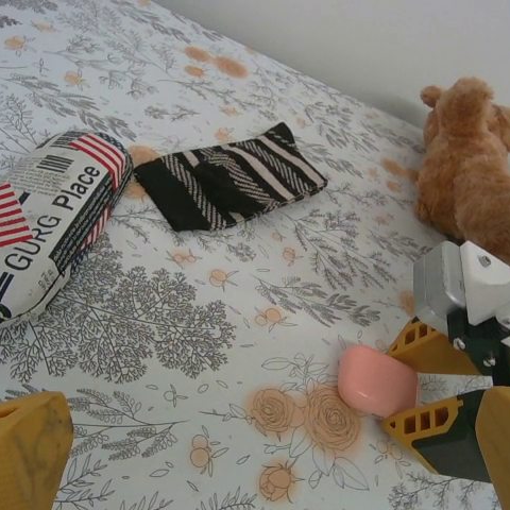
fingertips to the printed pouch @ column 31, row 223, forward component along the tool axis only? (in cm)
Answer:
around 14.5 cm
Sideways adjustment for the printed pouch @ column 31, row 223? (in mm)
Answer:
133 mm left
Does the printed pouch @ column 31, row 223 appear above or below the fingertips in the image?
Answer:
above
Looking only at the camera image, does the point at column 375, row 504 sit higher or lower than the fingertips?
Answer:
lower
